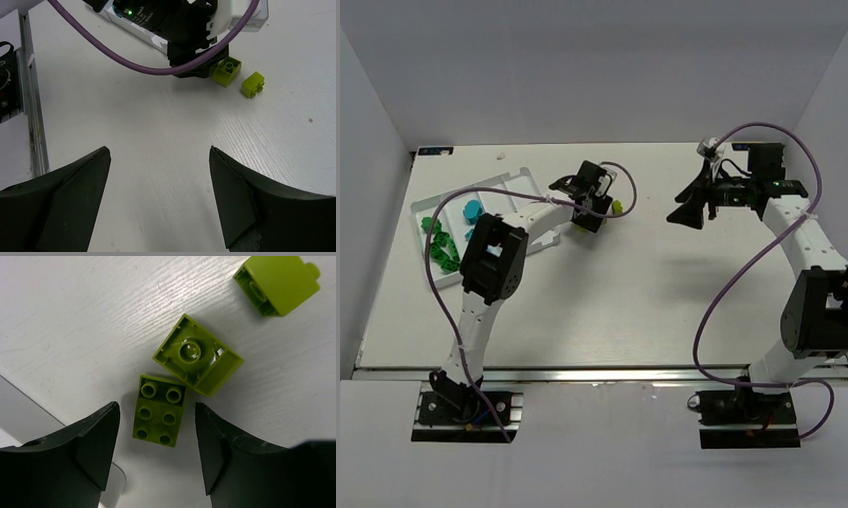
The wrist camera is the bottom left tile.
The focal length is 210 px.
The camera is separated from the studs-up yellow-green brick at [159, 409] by 135 millimeters.
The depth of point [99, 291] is 136 millimeters.
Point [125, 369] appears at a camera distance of 151 millimeters.
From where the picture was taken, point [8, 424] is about 145 millimeters away.
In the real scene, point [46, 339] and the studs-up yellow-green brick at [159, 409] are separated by 101 millimeters, point to point.
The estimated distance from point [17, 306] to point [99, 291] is 66 millimeters.
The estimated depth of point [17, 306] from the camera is 150 millimeters.
